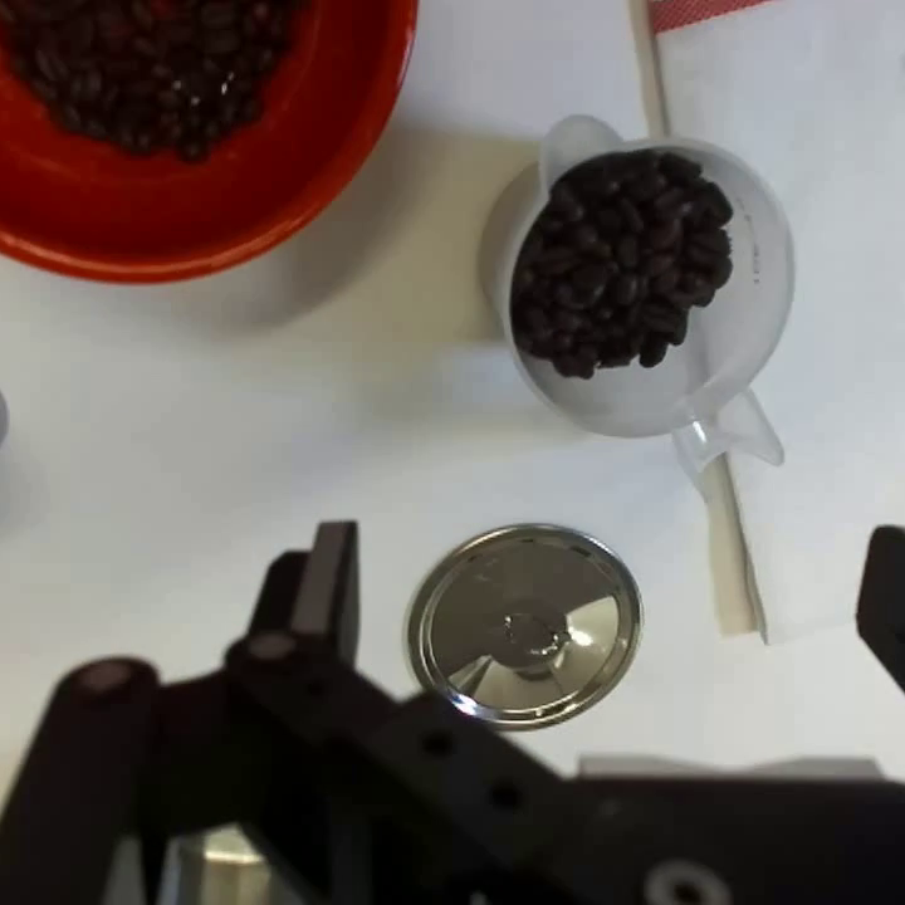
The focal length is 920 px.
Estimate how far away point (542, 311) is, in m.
0.286
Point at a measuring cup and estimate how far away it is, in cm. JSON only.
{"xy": [686, 397], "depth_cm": 34.2}
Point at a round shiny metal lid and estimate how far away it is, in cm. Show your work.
Location: (524, 614)
Endpoints: (426, 581), (626, 667)
Size in the image = √((626 - 426)² + (667 - 581)²) = 218 px
Actual size ≈ 9.4 cm
Distance = focal length · actual size / size in the image = 920 · 9.4 / 218 = 39.7 cm
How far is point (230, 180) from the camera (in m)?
0.292
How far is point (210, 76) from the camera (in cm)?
29.1
